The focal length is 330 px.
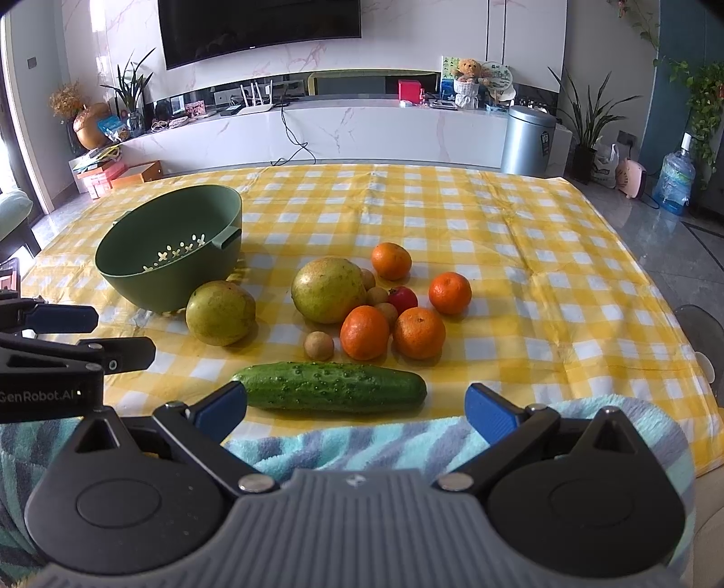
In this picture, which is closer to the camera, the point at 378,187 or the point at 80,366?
the point at 80,366

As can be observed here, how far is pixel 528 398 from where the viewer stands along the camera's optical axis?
0.857 ft

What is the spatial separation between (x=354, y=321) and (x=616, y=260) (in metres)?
0.426

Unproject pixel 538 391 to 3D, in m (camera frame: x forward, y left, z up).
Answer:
(0.266, -0.163, -0.078)

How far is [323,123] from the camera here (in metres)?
1.610

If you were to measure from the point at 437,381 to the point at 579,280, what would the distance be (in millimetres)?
255

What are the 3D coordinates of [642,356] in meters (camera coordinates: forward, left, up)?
(0.278, -0.323, -0.058)

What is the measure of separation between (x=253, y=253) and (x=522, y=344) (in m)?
0.338

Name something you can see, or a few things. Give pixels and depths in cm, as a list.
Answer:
- metal bin [527, 140]: 132.2 cm
- empty green colander [169, 253]: 43.7 cm
- cucumber [330, 386]: 24.6 cm
- striped teal towel [362, 443]: 20.6 cm
- white TV cabinet [362, 131]: 162.7 cm
- small red fruit [402, 298]: 32.6 cm

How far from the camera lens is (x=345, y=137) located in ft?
5.429

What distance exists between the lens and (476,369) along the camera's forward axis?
0.287 meters

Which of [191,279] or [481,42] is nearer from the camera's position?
[191,279]

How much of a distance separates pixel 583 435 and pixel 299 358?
0.858ft

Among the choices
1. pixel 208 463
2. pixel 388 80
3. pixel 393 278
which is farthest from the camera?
pixel 388 80

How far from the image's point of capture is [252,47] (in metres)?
1.427

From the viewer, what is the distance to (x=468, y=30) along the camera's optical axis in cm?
133.5

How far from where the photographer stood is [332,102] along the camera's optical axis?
1.638 m

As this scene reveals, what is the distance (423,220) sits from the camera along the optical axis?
1.561 feet
